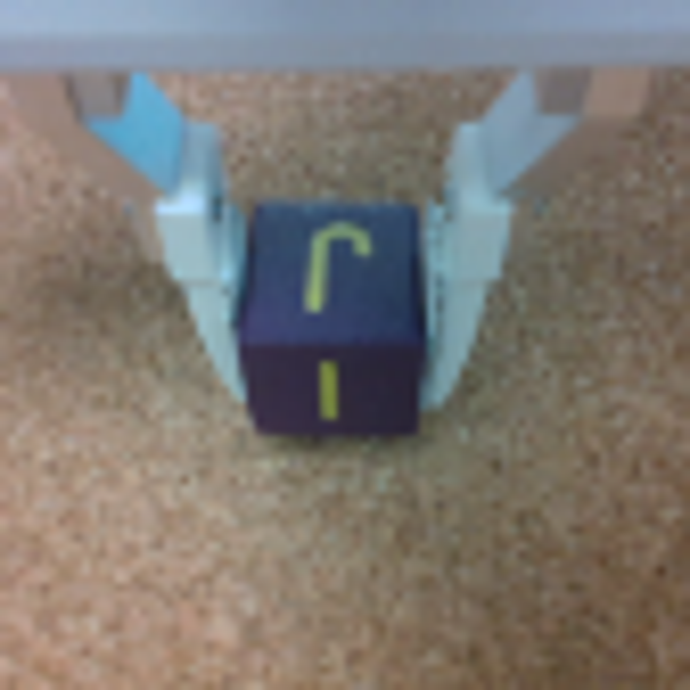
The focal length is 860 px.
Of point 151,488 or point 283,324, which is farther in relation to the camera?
point 151,488

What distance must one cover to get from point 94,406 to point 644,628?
0.466ft

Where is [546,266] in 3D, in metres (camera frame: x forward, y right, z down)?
(0.226, 0.050, -0.021)

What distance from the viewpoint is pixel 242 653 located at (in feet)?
0.61

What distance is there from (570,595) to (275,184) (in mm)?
144

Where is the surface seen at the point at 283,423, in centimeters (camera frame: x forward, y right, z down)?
(20.5, -1.7, 1.8)

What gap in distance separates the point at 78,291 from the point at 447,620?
14.0 centimetres

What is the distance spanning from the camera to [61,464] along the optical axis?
0.718 ft

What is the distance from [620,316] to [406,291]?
0.206 ft

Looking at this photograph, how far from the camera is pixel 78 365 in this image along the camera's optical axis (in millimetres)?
234

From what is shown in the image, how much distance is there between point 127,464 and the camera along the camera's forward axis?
21.5cm

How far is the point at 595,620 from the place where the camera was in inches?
6.97

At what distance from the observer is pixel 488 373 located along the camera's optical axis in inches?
8.33

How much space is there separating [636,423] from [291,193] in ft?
0.39

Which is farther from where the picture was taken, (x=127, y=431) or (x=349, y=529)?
(x=127, y=431)

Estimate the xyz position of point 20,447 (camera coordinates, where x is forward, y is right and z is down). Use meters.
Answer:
(0.224, -0.085, 0.026)

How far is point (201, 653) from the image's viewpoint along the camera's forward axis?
0.19m

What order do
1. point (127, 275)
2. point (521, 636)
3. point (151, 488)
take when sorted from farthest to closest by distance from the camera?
1. point (127, 275)
2. point (151, 488)
3. point (521, 636)

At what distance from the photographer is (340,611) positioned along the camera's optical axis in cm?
18.7

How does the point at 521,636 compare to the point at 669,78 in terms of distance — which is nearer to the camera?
the point at 521,636

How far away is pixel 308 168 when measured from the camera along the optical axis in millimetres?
259

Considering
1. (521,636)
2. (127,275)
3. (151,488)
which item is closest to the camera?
(521,636)

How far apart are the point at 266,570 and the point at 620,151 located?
0.489ft
